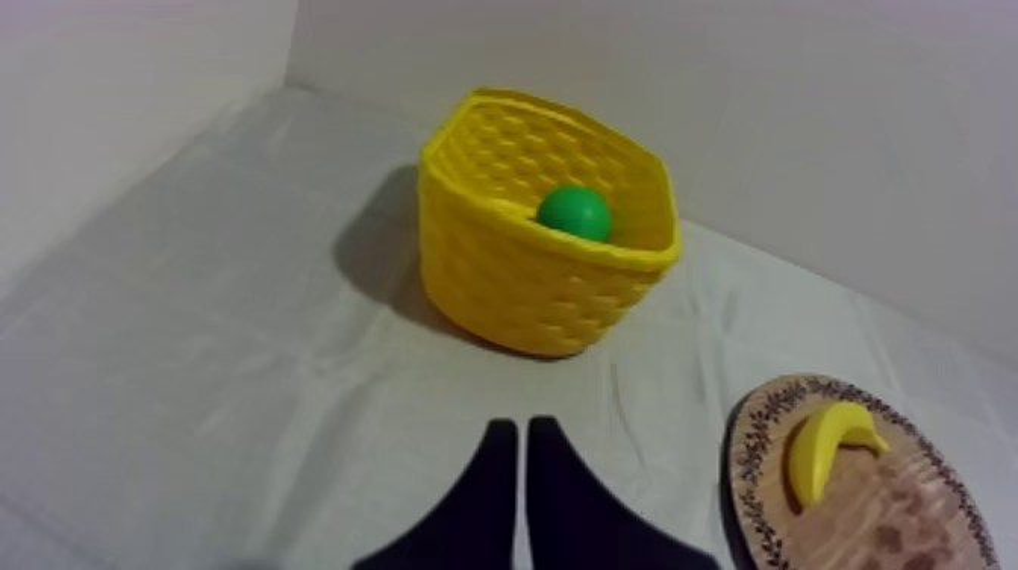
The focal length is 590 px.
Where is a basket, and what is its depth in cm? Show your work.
Location: (532, 285)
Edge pixels: (420, 164), (647, 289)
Apparent span = sqrt((647 - 420)**2 + (289 - 164)**2) = 259 px
True span ~ 17.1 cm
Depth = focal length * true span / apparent span = 590 * 17.1 / 259 = 39.0 cm
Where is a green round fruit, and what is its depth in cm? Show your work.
Location: (574, 212)
Edge pixels: (543, 200), (609, 220)
Apparent span = sqrt((609 - 543)**2 + (220 - 200)**2) = 69 px
True span ~ 5.8 cm
Depth = focal length * true span / apparent span = 590 * 5.8 / 69 = 49.6 cm
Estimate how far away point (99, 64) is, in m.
0.360
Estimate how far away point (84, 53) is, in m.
0.337
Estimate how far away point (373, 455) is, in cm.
32.0
